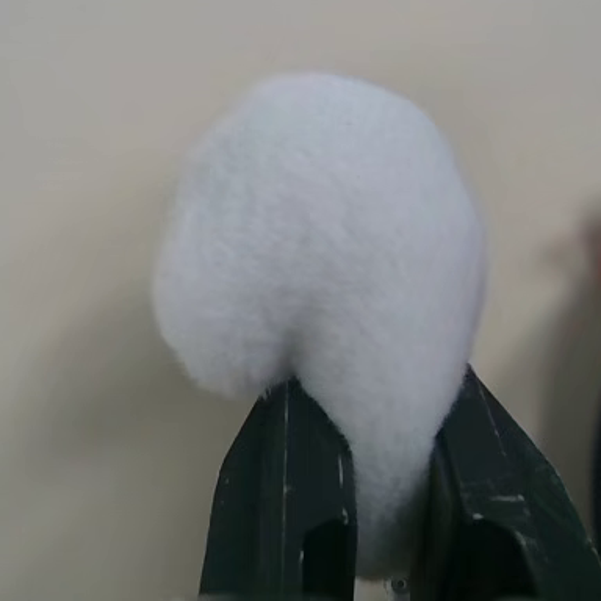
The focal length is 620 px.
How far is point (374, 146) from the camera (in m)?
0.07
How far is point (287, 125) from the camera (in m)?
0.07
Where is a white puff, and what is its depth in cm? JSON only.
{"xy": [321, 260], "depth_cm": 6.9}
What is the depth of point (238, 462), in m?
0.07
